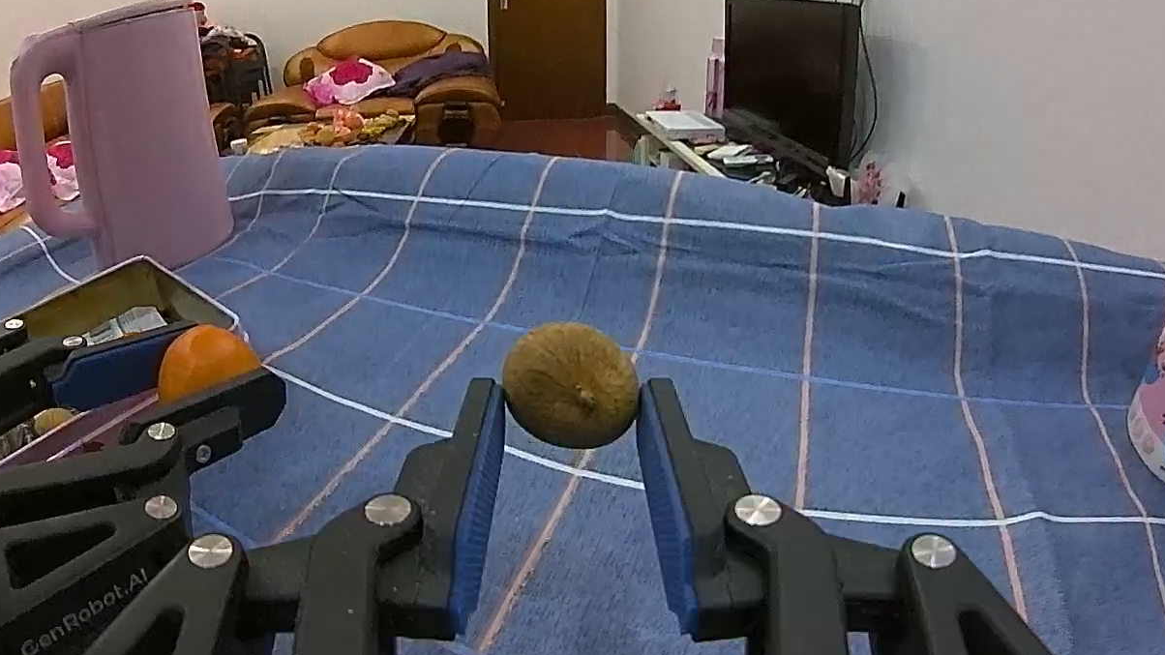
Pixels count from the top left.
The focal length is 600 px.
If this image were projected onto a see-through screen, is the pink kettle on the right or left for viewers on the projector's side? left
Suppose the lens is sharp at the distance of the brown kiwi-like fruit near (571,386). Is the pink kettle blurry from being in front of the focus or behind the focus? behind the focus
Does the pink kettle sit sideways between the brown kiwi-like fruit near (571,386) and the image's right edge? no
Which would a lidar pulse from the camera bounce back from later: the pink kettle or the brown kiwi-like fruit near (571,386)? the pink kettle
